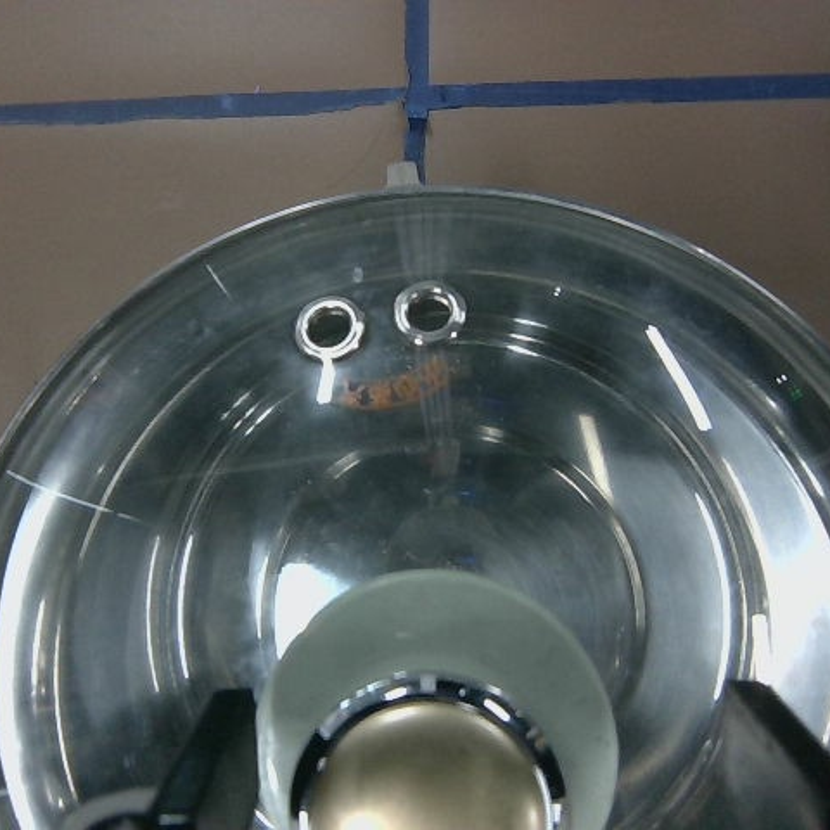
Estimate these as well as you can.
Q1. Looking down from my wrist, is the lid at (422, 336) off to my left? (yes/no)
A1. yes

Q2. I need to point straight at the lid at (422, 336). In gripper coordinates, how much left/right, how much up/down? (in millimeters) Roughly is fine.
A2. 12 mm to the left, then 72 mm up

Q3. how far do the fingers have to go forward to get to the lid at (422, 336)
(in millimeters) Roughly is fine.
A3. 53 mm

